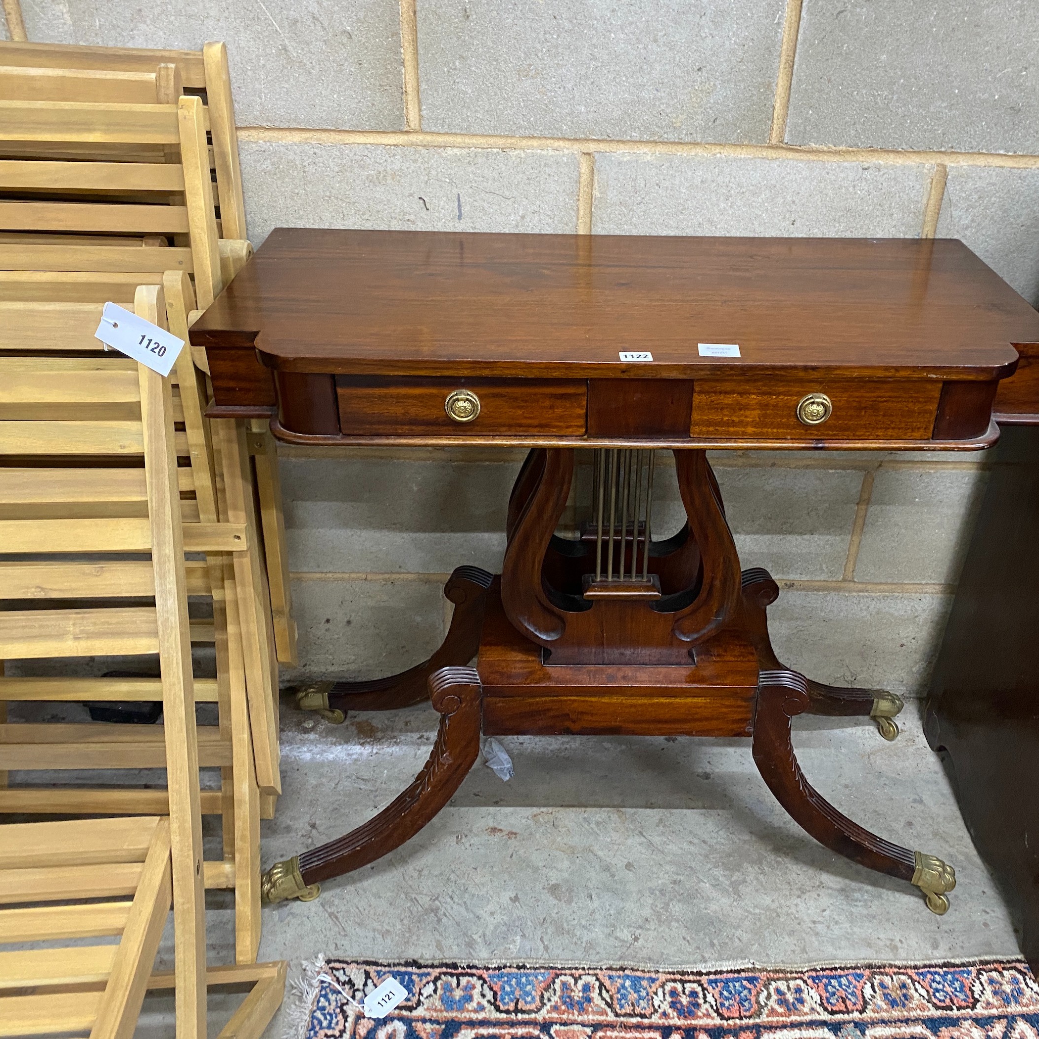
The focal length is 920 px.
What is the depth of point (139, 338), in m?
1.018
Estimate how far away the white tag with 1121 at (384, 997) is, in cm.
142.9
